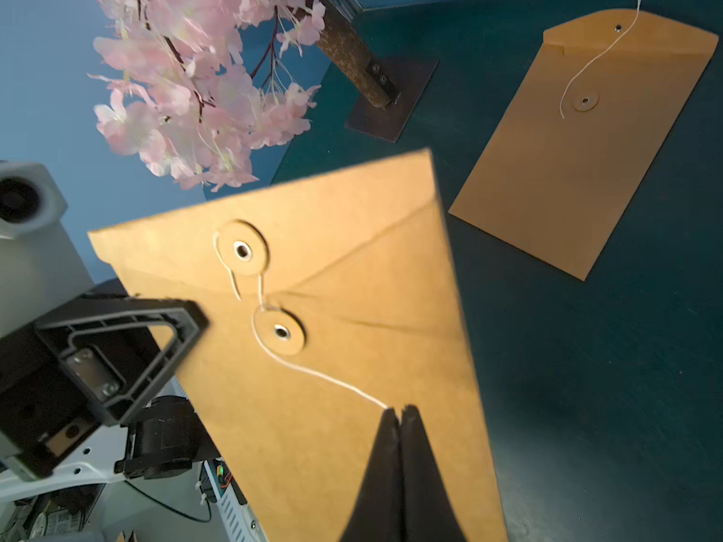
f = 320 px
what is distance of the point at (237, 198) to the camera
134 millimetres
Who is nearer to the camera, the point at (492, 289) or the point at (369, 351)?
the point at (369, 351)
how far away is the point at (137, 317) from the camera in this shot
176 millimetres
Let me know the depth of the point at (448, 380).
140 millimetres
